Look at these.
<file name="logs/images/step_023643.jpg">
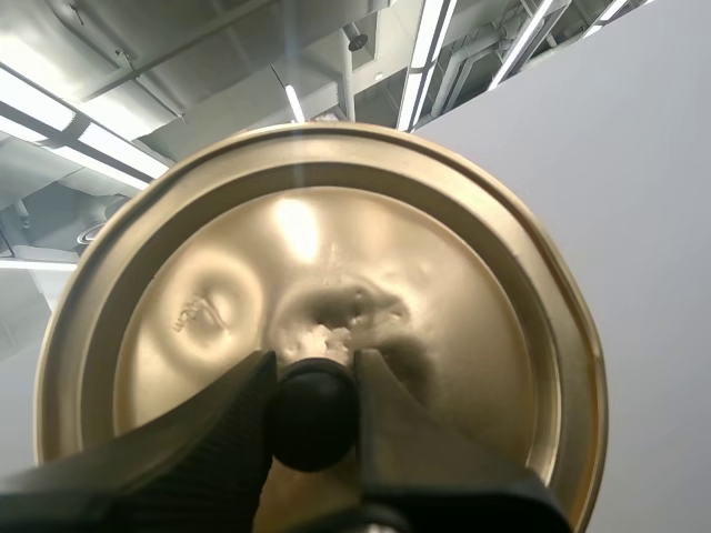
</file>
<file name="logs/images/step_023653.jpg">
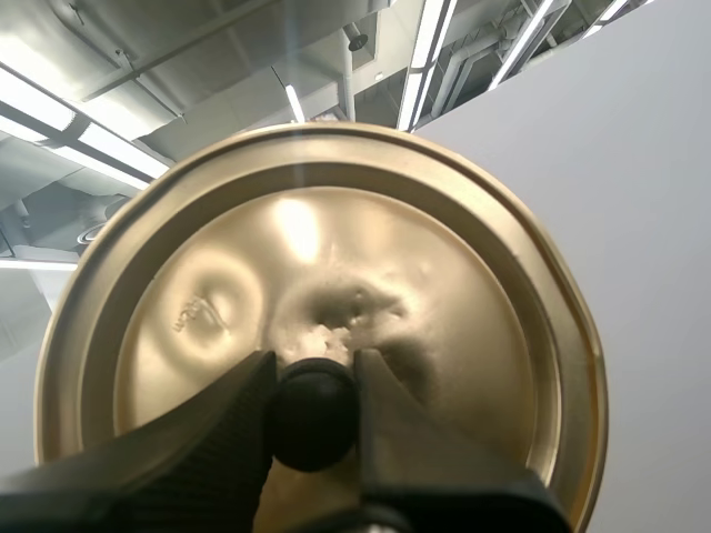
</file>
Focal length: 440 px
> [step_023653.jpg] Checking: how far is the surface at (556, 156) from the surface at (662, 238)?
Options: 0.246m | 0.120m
0.120m
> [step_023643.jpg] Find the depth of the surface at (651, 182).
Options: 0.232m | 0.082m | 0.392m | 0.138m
0.392m
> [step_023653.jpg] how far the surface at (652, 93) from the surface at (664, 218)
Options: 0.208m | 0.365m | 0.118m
0.118m
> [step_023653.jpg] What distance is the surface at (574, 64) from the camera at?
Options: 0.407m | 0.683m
0.407m
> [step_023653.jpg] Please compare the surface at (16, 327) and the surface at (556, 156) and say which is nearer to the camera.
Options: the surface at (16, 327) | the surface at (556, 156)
the surface at (556, 156)
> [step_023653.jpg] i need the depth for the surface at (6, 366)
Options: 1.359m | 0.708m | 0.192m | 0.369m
0.369m
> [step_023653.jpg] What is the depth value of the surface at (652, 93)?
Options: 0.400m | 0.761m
0.400m
